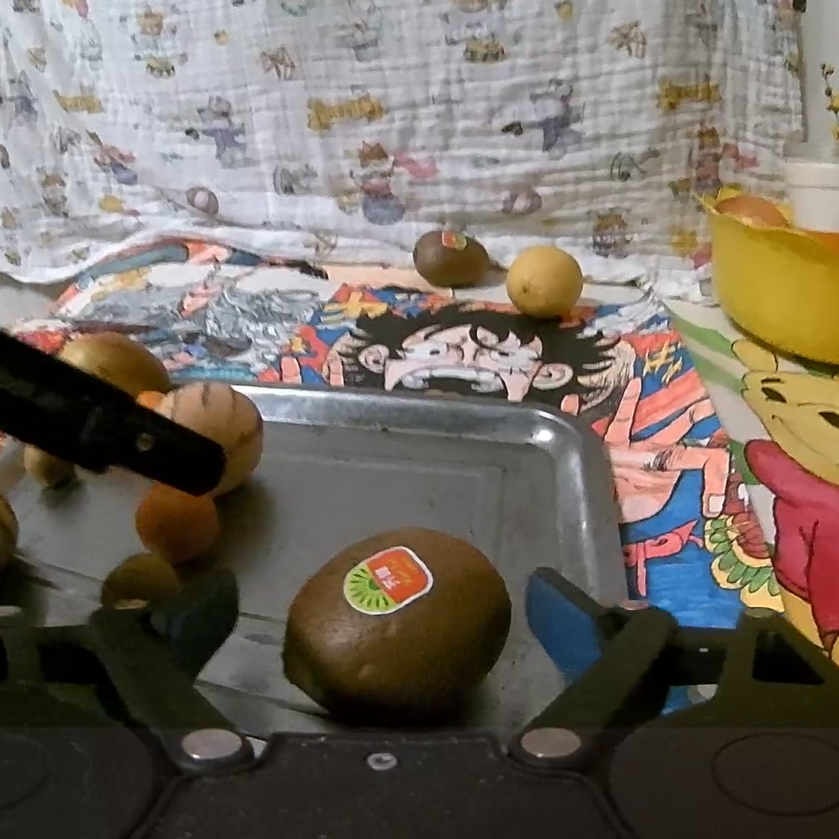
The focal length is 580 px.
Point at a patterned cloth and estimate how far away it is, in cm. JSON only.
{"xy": [376, 60], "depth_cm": 43.0}
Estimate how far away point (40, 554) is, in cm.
22.4
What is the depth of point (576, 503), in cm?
22.7
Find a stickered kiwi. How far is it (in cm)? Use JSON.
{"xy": [397, 621], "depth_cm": 13.4}
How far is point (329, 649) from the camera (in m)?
0.134
